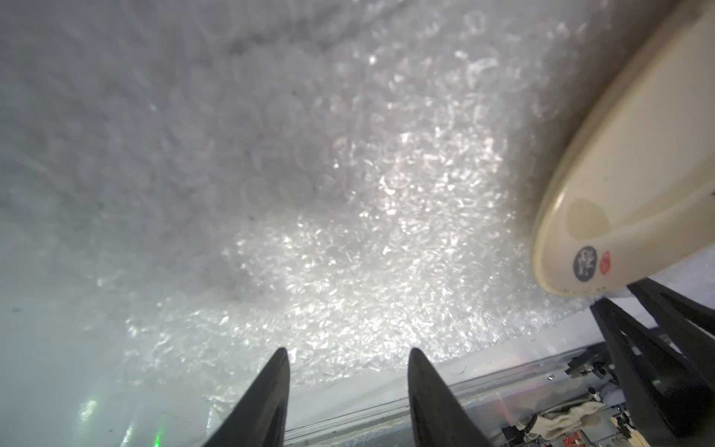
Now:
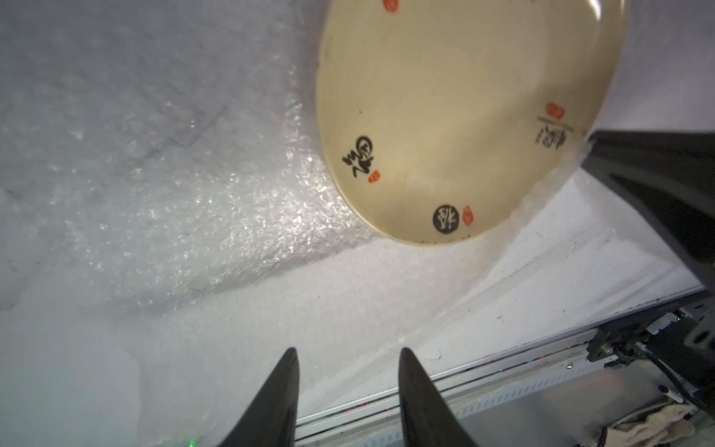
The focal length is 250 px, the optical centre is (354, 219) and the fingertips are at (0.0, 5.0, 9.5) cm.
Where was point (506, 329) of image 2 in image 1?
[531, 349]
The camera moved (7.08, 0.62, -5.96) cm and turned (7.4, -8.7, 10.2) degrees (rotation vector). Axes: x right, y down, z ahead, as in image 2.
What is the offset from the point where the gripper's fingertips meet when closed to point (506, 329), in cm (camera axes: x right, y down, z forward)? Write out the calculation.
In image 1: (531, 349)
Lens distortion: small
Corrected for the turn = (531, 349) rotated by (-7.4, 8.7, -10.2) degrees = (644, 371)
Disparity in x = 644 - 506 = 138 px
Pixels from centre = 644 - 354 = 290 px
Depth = (focal length * move right - pixels from centre * move ahead) / disparity = (250 * 7.08 - 290 * (-5.96)) / 138 = (1770 - (-1728.4)) / 138 = 3498.4 / 138 = 25.4 cm
Right of the camera ~ 15.5 cm
Down from the camera ~ 10.5 cm
From the fingertips = (right, down, depth) - fingertips = (15.5, 10.5, 25.4) - (0.0, 5.0, 9.5) = (15.5, 5.5, 15.9) cm
Between the fingers? no
